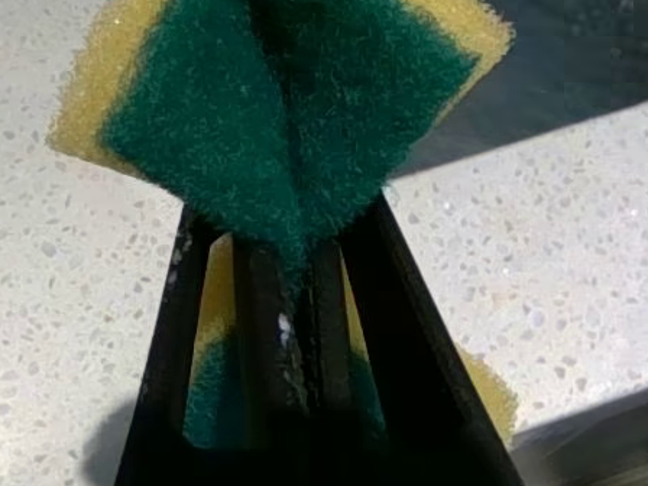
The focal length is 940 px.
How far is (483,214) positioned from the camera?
0.33 m

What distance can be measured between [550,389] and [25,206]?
0.613ft

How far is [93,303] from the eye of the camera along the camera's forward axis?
1.039 feet

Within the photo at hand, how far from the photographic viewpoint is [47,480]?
0.29 meters

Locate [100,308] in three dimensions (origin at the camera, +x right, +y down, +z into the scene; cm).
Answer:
(-7.6, 2.3, 31.7)

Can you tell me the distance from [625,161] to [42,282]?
0.21 metres

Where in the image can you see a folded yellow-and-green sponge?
(282, 70)

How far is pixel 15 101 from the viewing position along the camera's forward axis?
338 mm

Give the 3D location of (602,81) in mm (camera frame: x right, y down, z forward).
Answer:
(182, -108, 651)

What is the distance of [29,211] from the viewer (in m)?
0.32

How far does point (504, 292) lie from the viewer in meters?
0.33

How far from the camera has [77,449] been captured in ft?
0.98

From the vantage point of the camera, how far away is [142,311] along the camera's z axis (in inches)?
12.55
